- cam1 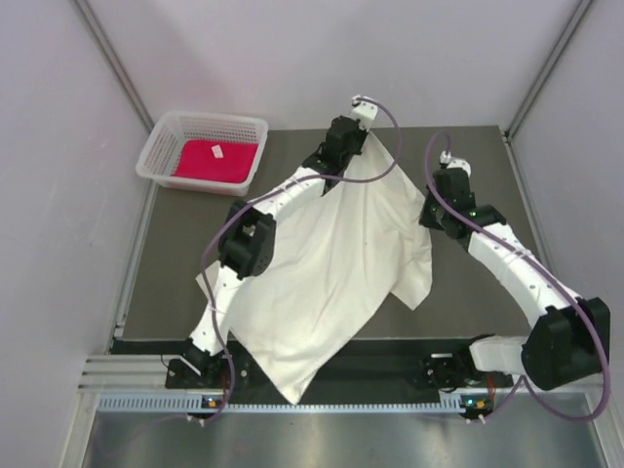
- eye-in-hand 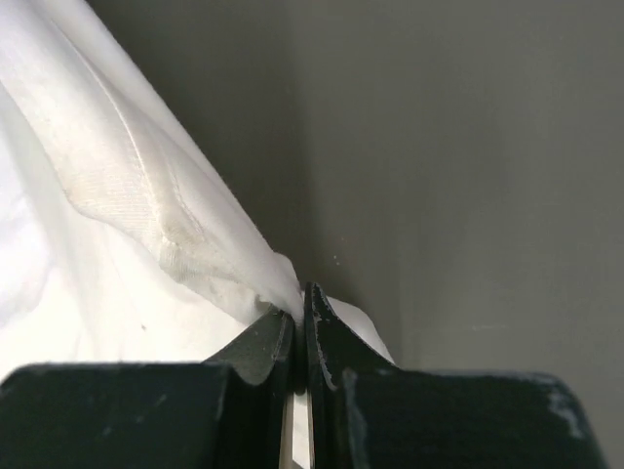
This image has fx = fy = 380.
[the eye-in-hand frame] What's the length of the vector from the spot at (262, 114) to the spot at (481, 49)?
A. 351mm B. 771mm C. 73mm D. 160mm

D

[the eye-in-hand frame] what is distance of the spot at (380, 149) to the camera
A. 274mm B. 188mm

A

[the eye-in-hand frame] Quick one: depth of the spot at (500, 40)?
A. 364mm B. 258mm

B

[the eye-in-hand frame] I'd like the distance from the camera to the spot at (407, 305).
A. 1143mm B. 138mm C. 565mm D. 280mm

D

